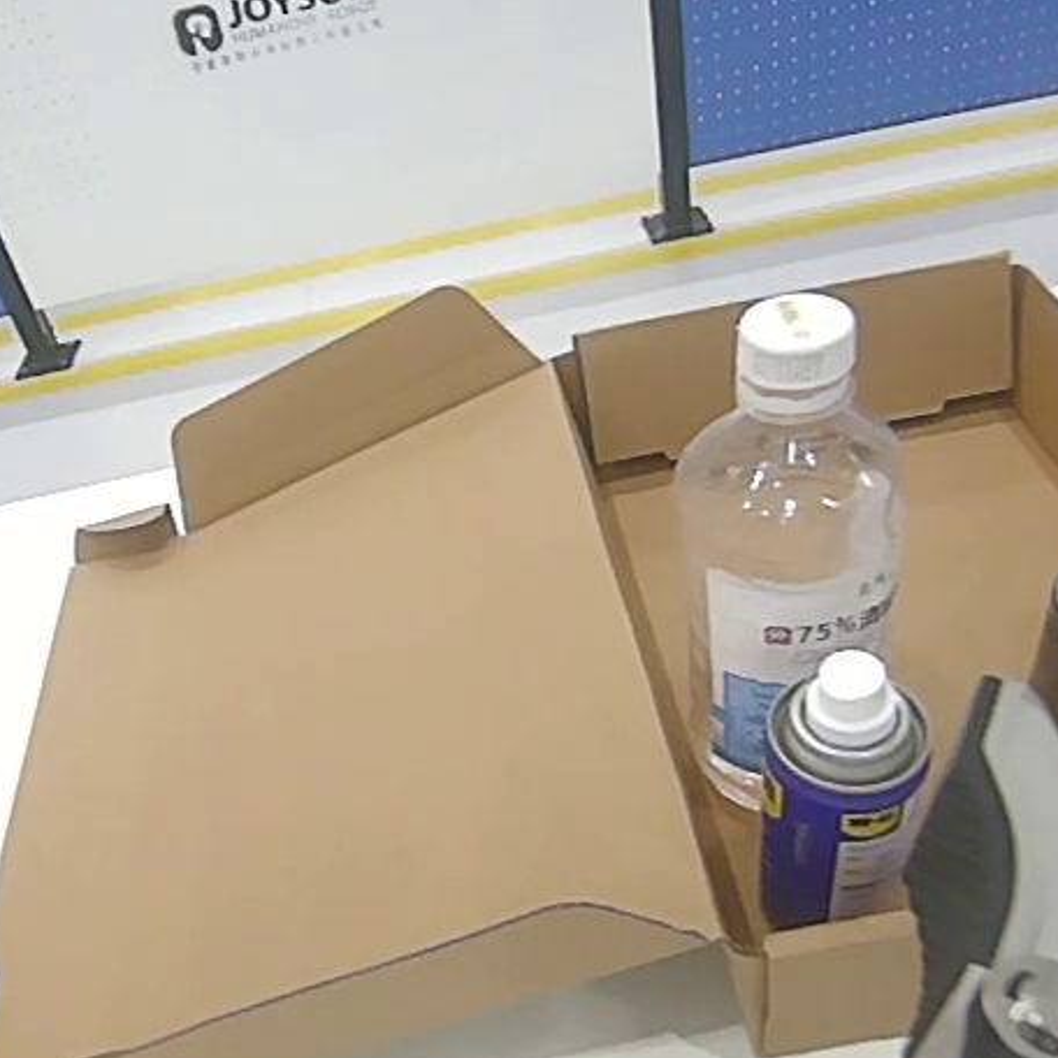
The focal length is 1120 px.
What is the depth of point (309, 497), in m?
0.54
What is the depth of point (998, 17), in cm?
219.3
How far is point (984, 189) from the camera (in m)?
2.22
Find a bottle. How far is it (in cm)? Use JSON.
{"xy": [792, 483], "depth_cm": 30.8}
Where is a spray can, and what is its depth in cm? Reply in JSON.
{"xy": [845, 738], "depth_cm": 29.3}
